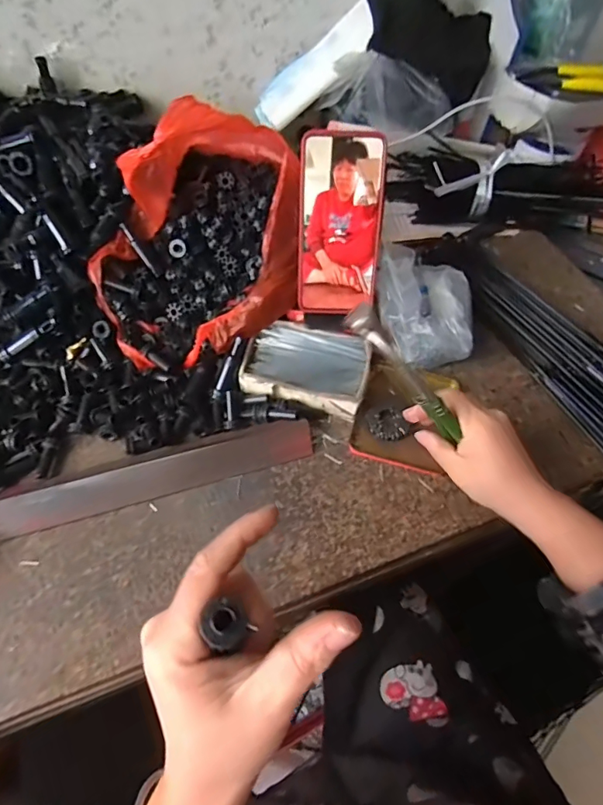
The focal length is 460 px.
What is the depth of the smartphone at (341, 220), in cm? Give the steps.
Edges: (343, 129), (340, 314)
Real size parallel to the image plane ≈ 17.8 cm
Apparent size = √((343 − 340)² + (314 − 129)²) = 185 px
Distance = focal length × real size ÷ apparent size = 460 × 17.8 ÷ 185 = 44.3 cm
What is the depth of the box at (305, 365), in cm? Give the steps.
Edges: (246, 352), (366, 385)
Real size parallel to the image plane ≈ 13.2 cm
Apparent size = √((366 − 246)² + (385 − 352)²) = 124 px
Distance = focal length × real size ÷ apparent size = 460 × 13.2 ÷ 124 = 49.0 cm
